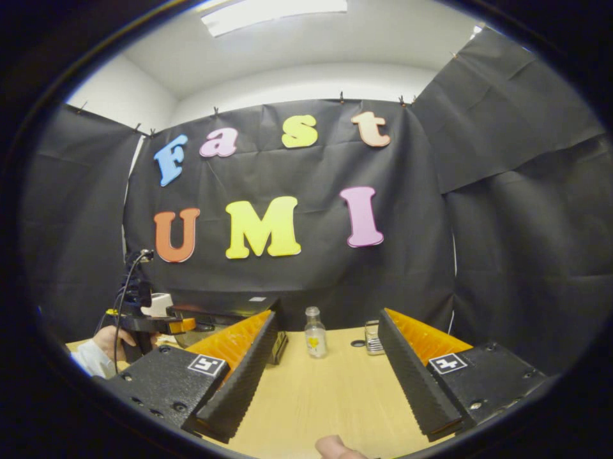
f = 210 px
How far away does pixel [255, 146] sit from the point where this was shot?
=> Its depth is about 950 millimeters.
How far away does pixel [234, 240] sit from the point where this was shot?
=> Its depth is about 881 millimeters.
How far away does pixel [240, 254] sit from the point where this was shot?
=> Its depth is about 870 millimeters.
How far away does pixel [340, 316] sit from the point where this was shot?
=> Its depth is about 792 millimeters.
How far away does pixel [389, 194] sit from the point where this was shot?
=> Its depth is about 842 millimeters.
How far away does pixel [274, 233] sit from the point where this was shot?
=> Its depth is about 876 millimeters.
